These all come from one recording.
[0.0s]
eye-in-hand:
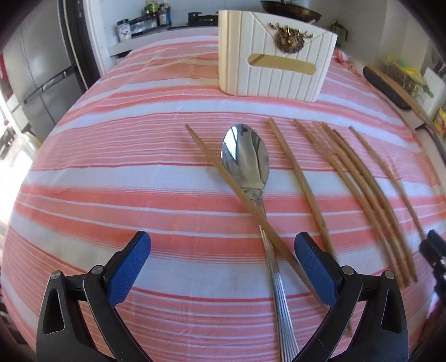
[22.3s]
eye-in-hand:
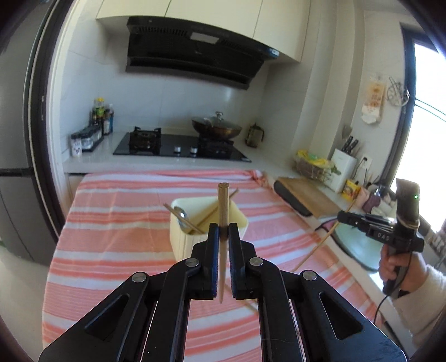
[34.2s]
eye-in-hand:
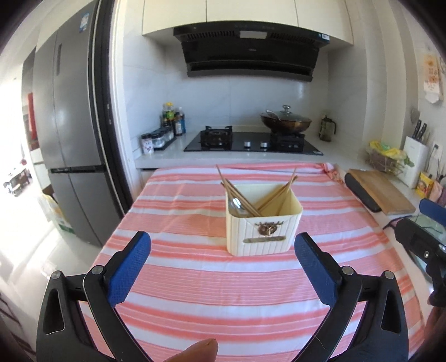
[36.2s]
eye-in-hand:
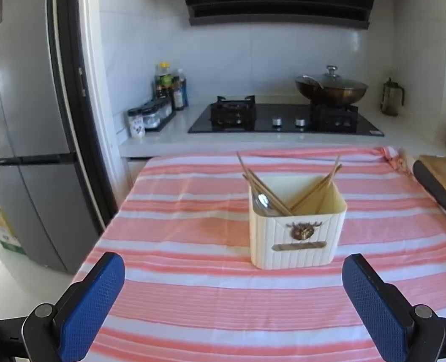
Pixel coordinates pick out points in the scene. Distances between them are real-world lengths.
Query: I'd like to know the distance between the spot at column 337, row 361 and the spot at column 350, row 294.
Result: approximately 29.9 centimetres
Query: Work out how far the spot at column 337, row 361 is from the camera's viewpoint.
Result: approximately 27.9 centimetres
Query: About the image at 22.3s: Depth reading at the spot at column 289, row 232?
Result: approximately 56.9 centimetres
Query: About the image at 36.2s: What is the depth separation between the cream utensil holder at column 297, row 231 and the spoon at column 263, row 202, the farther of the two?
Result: approximately 8.5 centimetres
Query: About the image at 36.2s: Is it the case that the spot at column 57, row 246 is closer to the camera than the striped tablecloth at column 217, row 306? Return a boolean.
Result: false
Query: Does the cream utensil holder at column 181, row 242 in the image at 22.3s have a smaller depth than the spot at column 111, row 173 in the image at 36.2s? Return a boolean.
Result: true
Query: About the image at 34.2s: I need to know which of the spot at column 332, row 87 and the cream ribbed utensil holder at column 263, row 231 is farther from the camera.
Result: the spot at column 332, row 87
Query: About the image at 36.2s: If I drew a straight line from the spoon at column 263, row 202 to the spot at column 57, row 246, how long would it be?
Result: approximately 126.5 centimetres
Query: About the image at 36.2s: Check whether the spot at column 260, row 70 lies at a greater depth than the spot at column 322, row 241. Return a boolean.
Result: true
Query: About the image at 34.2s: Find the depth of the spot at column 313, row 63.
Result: approximately 81.6 centimetres
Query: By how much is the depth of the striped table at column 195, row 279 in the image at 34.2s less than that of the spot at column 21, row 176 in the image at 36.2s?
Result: 67.7 centimetres
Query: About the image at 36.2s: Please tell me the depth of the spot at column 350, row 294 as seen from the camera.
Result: approximately 9.3 centimetres
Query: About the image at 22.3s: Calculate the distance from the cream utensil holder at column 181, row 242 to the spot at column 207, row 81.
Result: approximately 116.8 centimetres
